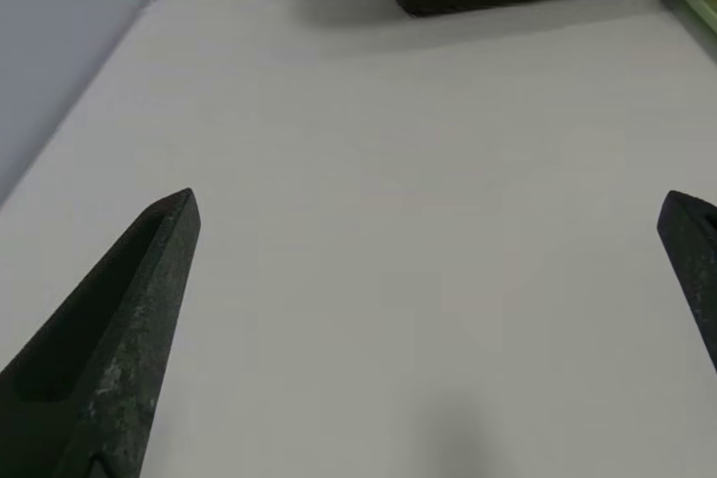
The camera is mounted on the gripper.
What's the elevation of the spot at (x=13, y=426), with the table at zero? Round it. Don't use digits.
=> fourteen centimetres
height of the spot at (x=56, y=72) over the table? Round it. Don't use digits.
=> two centimetres
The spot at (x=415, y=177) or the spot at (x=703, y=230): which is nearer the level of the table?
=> the spot at (x=415, y=177)
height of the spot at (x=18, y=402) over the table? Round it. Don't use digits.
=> fourteen centimetres
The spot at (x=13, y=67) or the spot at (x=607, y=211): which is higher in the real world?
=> the spot at (x=13, y=67)
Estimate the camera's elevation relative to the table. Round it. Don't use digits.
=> nineteen centimetres
